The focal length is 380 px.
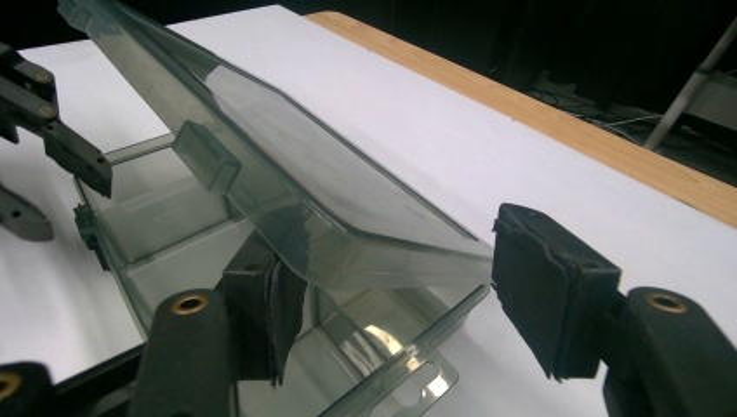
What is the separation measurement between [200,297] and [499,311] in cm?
18.2

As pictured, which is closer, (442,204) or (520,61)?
(442,204)

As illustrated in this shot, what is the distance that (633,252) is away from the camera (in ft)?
0.81

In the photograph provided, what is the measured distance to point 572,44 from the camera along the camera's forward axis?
171.3 centimetres

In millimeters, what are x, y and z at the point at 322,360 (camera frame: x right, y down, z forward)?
(-22, 73, 181)

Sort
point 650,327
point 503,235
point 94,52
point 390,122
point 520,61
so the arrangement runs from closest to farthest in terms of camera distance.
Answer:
1. point 650,327
2. point 503,235
3. point 390,122
4. point 94,52
5. point 520,61

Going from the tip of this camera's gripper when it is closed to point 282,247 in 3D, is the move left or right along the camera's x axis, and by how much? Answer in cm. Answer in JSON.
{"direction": "left", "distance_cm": 2.5}

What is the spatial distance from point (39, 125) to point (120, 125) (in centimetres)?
12.3

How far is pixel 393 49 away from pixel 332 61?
0.12 meters

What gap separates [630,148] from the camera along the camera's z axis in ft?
1.22

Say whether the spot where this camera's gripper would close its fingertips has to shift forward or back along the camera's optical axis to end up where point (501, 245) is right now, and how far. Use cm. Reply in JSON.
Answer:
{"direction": "back", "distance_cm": 2.1}

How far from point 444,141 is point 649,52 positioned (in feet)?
5.76

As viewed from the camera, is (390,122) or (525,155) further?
(390,122)

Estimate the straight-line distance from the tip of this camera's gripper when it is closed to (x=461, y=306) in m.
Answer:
0.07

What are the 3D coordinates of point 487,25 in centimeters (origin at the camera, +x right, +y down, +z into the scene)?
(43.4, -66.6, 136.4)

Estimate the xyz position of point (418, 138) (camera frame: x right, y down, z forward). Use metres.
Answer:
(0.043, -0.061, 0.328)

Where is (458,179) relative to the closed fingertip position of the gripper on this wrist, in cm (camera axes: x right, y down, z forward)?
(6.0, -2.9, 17.7)

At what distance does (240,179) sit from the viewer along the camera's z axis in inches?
3.05

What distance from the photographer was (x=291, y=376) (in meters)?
0.17

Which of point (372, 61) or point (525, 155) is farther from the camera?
point (372, 61)

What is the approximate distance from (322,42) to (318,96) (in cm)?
13.5

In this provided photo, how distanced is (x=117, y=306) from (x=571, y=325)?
0.699ft

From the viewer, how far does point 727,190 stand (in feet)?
1.10

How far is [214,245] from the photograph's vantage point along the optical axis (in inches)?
7.22

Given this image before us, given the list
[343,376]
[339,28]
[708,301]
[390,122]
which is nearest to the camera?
[343,376]

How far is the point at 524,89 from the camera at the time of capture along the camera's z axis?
1766 mm

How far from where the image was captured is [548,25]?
5.033 ft
